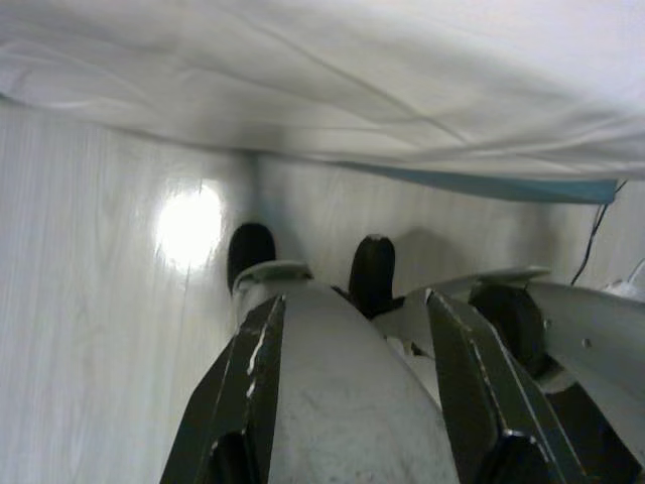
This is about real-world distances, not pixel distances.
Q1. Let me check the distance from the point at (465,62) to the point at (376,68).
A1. Best guess: 1.6 inches.

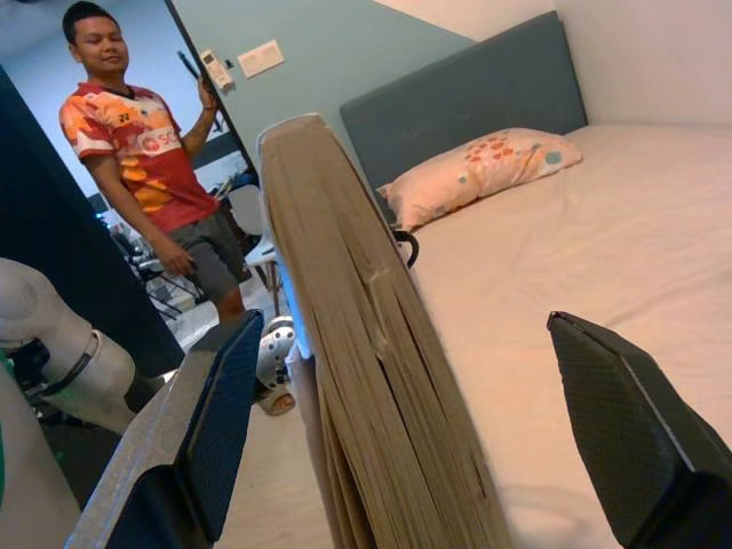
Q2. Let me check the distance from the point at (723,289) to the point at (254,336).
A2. Best guess: 30.8 inches.

